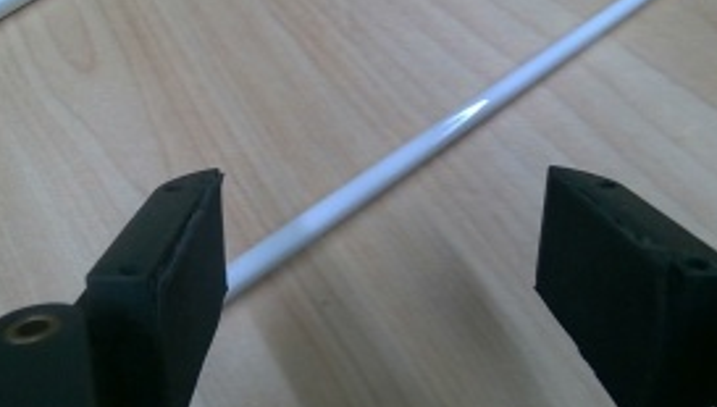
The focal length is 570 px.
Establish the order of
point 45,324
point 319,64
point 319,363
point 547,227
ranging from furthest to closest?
point 319,64 > point 319,363 > point 547,227 > point 45,324

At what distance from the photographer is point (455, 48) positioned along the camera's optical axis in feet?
0.47

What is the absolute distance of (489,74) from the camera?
0.459ft

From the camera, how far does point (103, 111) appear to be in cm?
13.9

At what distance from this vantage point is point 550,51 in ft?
0.46

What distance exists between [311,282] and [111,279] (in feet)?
0.21

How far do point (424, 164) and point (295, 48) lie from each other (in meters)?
0.04

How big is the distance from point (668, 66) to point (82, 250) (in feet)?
0.48

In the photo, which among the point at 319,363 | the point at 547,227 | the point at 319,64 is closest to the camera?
the point at 547,227

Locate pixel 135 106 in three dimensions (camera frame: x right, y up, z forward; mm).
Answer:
(-56, 24, 139)

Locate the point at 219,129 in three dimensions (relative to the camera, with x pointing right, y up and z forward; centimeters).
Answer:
(-3.4, 1.8, 13.7)

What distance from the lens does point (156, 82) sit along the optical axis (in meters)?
0.14

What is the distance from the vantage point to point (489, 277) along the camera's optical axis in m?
0.13

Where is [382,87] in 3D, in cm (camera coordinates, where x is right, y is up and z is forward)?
(0.6, 2.8, 13.9)

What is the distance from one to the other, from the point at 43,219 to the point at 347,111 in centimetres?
7.6

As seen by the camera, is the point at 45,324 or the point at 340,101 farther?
the point at 340,101

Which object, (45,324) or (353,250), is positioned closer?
(45,324)

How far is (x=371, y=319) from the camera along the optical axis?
124 millimetres

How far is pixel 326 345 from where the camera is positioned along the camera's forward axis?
0.12 m

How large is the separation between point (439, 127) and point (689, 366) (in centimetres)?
7.7

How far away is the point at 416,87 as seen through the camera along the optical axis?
0.14 meters

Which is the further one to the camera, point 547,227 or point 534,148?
point 534,148

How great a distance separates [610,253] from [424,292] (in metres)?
0.05
